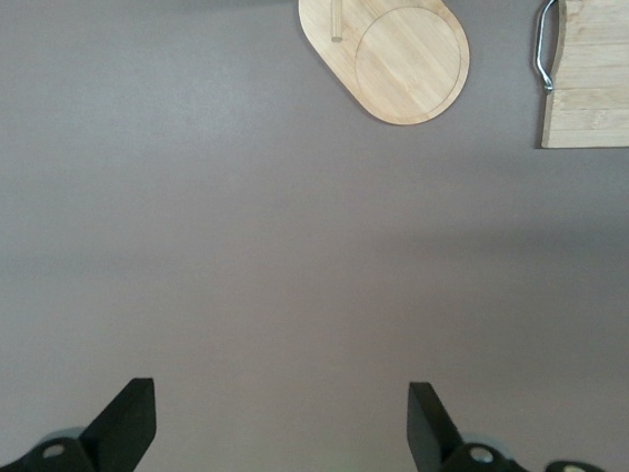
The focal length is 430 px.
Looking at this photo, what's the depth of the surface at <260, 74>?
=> 52 cm
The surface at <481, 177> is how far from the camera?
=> 53 cm
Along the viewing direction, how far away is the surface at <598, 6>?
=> 46 cm
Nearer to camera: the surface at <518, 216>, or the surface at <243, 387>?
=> the surface at <518, 216>
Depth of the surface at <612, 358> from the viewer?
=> 58 cm
